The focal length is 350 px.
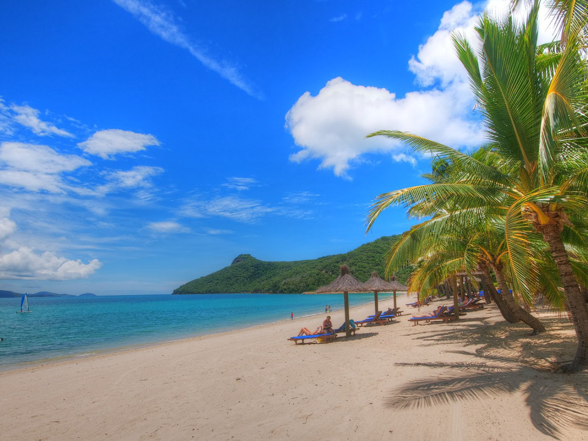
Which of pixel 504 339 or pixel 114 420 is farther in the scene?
pixel 504 339

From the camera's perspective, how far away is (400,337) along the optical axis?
11.2m

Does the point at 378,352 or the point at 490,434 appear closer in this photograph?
the point at 490,434

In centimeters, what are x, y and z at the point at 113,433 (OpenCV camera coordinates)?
(-249, 294, 477)

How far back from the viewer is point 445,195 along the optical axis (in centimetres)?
574

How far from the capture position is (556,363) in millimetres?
5894

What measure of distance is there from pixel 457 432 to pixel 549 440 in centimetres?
85

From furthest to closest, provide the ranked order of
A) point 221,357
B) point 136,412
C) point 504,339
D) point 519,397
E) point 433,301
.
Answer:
point 433,301
point 221,357
point 504,339
point 136,412
point 519,397

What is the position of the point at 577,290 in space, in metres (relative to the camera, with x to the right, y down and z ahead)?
(4.32, 1.06, 5.39)

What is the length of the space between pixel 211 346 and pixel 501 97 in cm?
1224

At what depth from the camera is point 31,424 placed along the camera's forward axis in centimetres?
552

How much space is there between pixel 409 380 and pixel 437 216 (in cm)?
377

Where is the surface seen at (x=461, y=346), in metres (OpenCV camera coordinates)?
(3.98, 3.01, 8.35)

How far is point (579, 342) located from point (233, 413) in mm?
5422

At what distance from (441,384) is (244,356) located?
6.08 metres

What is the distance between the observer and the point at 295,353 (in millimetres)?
9907

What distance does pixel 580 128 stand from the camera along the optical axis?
16.8ft

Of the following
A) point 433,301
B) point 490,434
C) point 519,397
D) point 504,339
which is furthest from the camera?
point 433,301

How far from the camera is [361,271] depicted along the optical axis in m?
56.5

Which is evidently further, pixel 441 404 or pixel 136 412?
pixel 136 412

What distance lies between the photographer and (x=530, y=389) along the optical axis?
16.1 ft

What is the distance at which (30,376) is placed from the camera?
9722 millimetres

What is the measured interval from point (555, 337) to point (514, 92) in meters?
5.75
